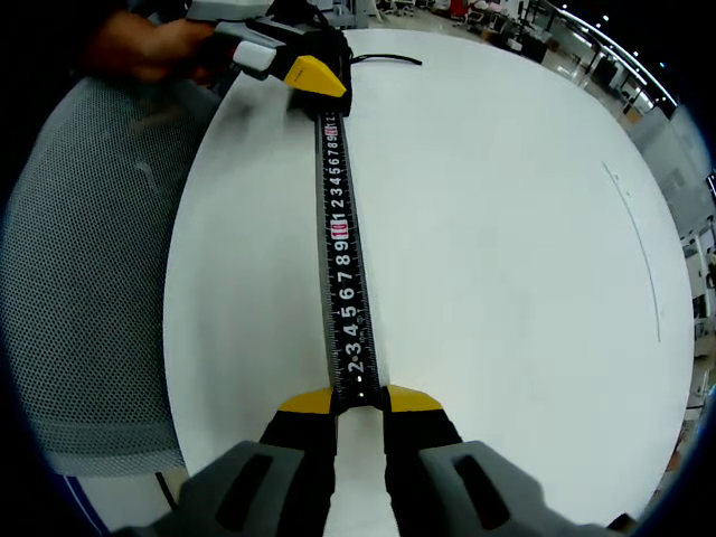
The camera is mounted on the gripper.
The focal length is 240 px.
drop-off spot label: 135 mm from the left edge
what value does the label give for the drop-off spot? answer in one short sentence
the label says 135 mm.

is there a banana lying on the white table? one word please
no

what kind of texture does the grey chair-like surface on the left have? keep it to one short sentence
it has a fine mesh texture with lots of tiny holes.

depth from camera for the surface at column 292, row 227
15.9 cm, roughly.

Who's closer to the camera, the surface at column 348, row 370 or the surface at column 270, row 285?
The surface at column 348, row 370 is closer.

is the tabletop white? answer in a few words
yes, it's white

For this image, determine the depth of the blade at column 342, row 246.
Around 13.6 cm.

